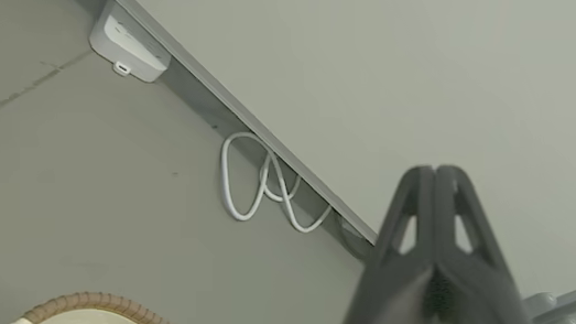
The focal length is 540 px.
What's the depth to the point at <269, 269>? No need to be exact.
798 mm.
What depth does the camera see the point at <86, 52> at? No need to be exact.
770 mm.
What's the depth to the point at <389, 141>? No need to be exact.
757 mm.
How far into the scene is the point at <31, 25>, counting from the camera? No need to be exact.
734 mm.
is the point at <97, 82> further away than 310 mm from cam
Yes.
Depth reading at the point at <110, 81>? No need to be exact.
776 mm.
